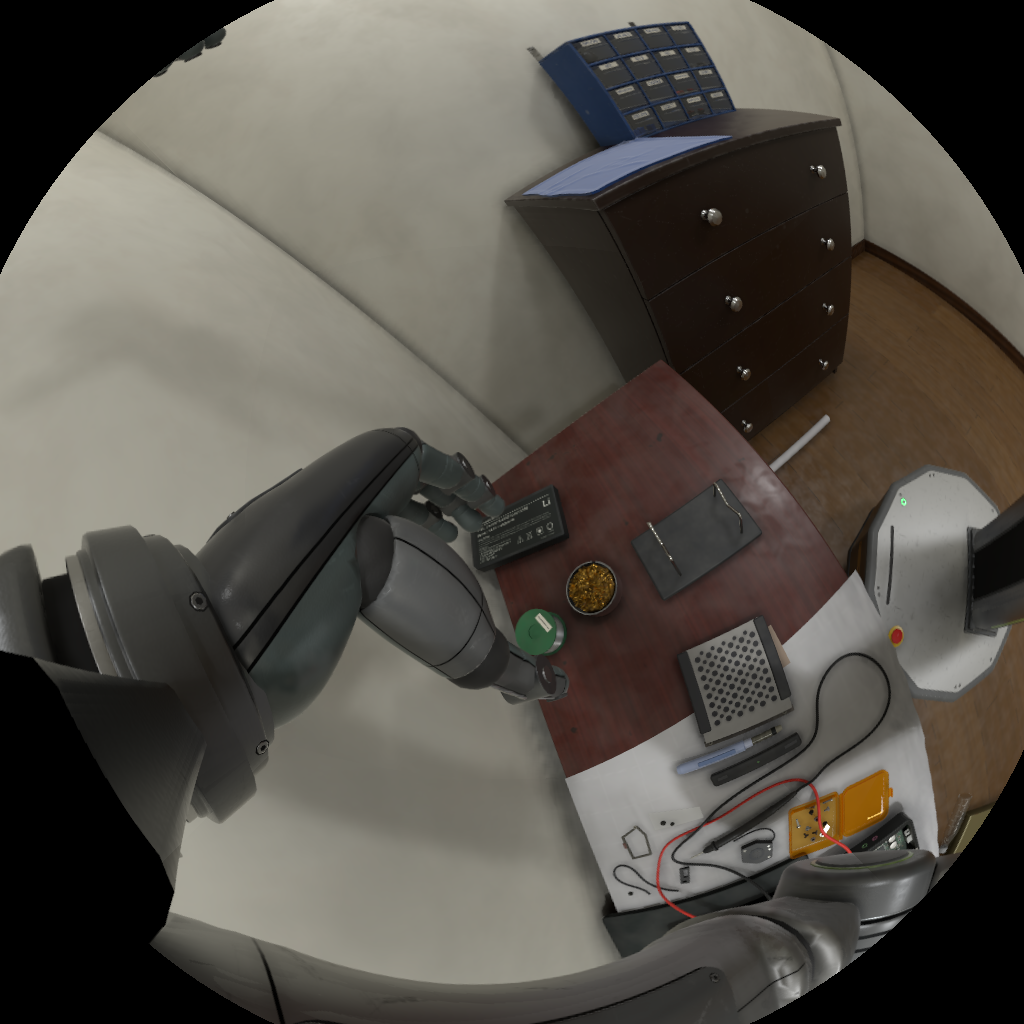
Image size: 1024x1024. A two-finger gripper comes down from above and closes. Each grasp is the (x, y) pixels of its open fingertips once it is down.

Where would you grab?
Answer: [[579, 621], [612, 559]]

